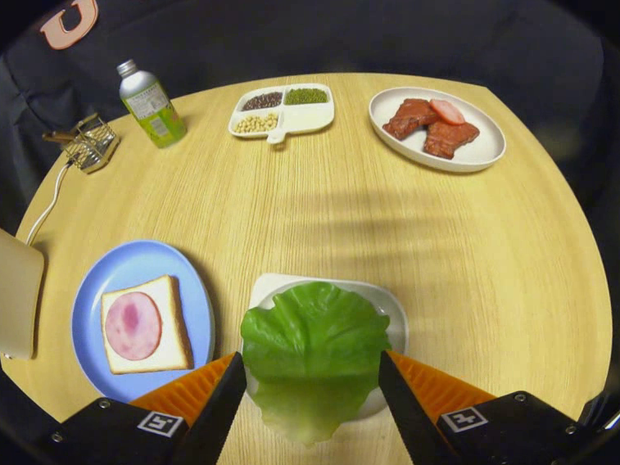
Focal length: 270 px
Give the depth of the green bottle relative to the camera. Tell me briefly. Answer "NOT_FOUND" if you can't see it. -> Close to 31.5 centimeters.
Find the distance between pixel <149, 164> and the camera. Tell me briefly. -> Its depth is about 37.8 centimeters.
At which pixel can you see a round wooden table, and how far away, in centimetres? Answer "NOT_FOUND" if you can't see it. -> <435, 232>, 26.1 centimeters
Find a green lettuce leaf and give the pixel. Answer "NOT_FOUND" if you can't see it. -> <312, 351>
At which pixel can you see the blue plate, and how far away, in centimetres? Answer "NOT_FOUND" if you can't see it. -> <128, 268>, 25.9 centimeters
